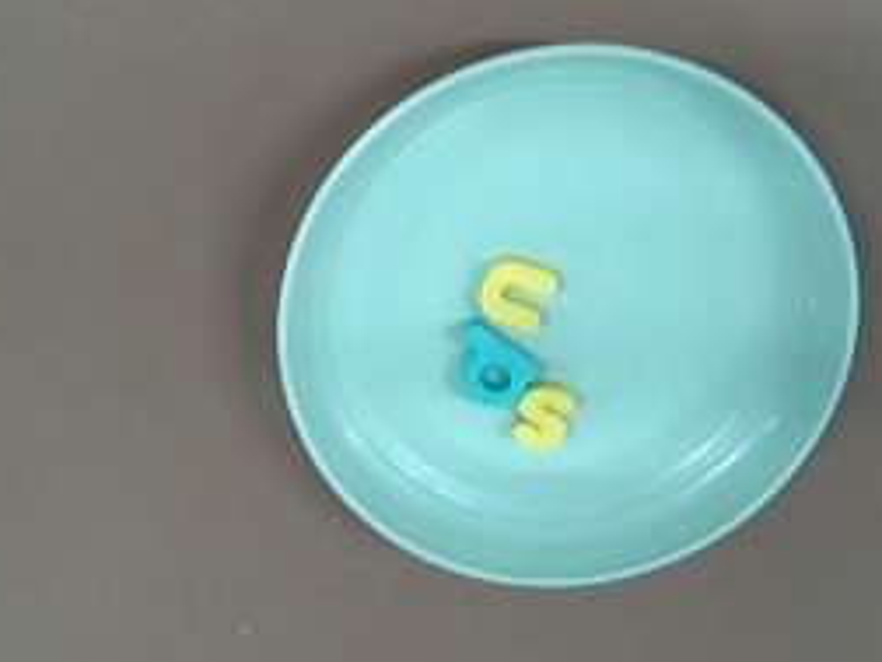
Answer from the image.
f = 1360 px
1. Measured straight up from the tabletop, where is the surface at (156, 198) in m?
around 0.000 m
